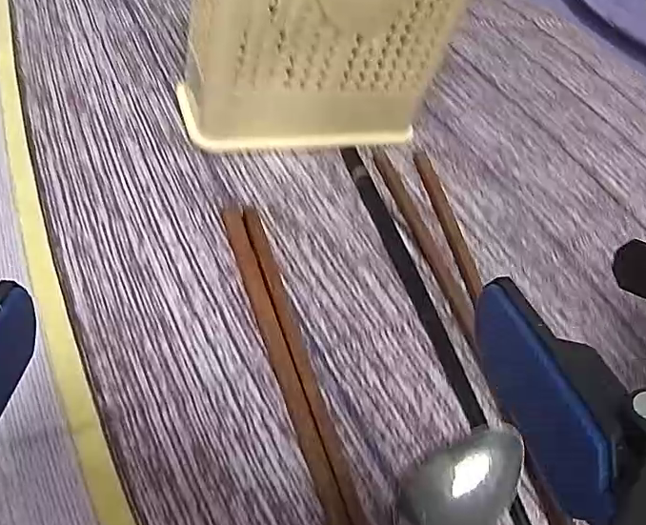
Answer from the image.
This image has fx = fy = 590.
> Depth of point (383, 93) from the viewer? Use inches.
11.9
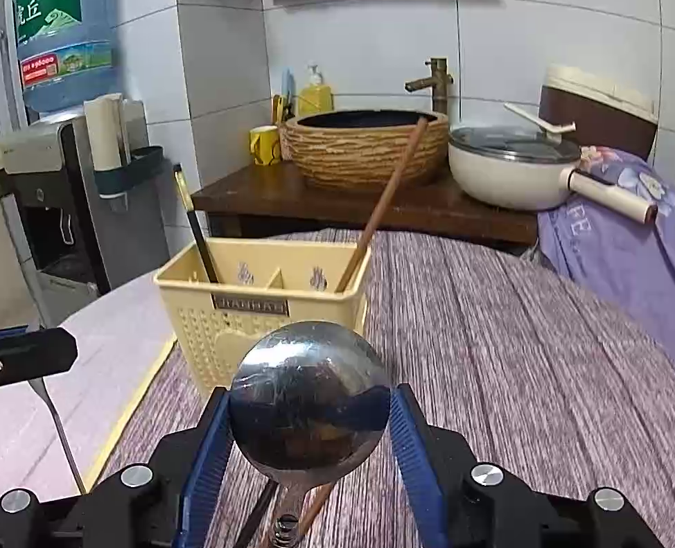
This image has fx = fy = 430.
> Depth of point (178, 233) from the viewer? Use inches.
45.0
